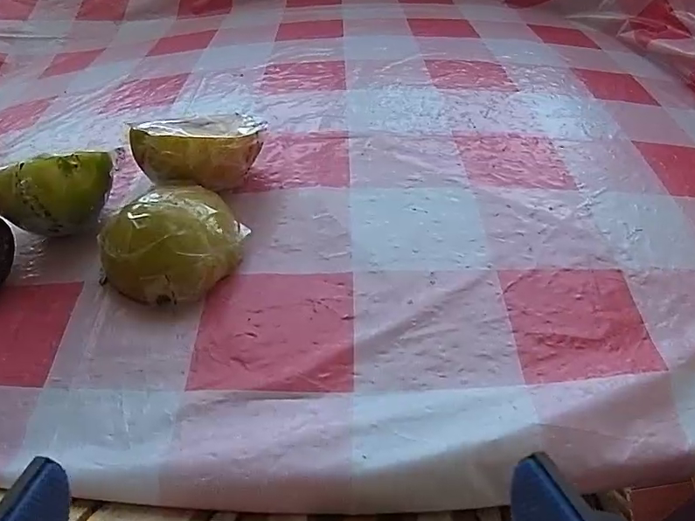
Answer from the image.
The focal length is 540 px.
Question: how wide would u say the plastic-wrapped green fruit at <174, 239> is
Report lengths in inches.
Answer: About 2.2in

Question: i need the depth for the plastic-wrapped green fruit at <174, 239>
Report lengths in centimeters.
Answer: About 19.8cm

